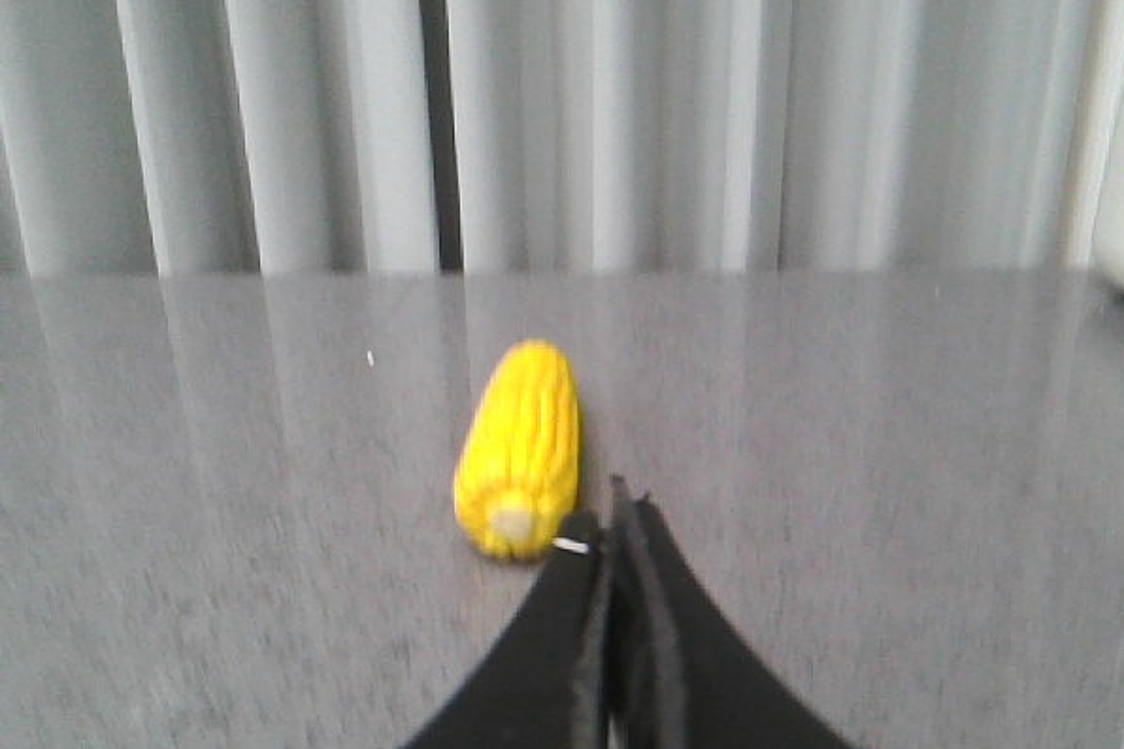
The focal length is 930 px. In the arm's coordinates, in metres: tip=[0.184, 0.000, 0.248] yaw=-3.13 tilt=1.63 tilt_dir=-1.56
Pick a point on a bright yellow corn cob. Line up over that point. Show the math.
Bright yellow corn cob: at (517, 470)
Where the gripper would land: below the picture
Offset right in the picture: about -0.042 m
Offset up in the picture: about 0.239 m
Picture right, in the arm's axes = (cos(yaw), sin(yaw)) = (cos(-3.13), sin(-3.13)) = (-1.000, -0.012)
Picture up, in the arm's axes = (-sin(yaw), cos(yaw)) = (0.012, -1.000)
Move = offset right * picture right + offset up * picture up = -0.042 * (-1.000, -0.012) + 0.239 * (0.012, -1.000) = (0.045, -0.238) m
Goal = tip + move = (0.184, 0.000) + (0.045, -0.238) = (0.229, -0.238) m
Length of the move = sqrt(0.045^2 + (-0.238)^2) = 0.242 m
Lined up before moving (within 0.02 m)? 0.242 >= 0.02, so no
